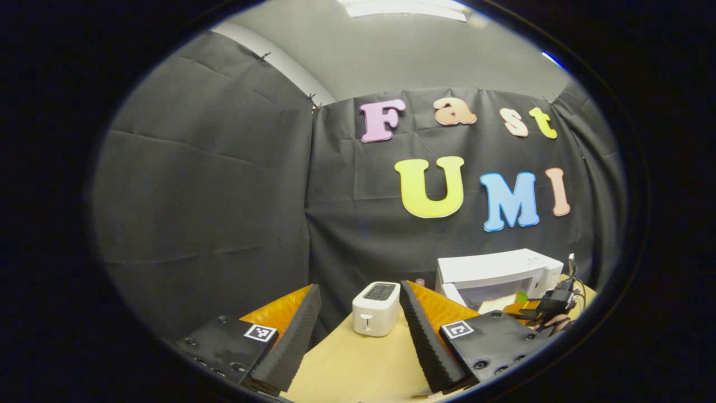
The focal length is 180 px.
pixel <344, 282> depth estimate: 86 cm.
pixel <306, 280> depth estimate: 82 cm.
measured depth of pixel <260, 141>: 71 cm.
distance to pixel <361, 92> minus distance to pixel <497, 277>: 192 cm.
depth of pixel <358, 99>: 111 cm.
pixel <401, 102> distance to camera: 97 cm.
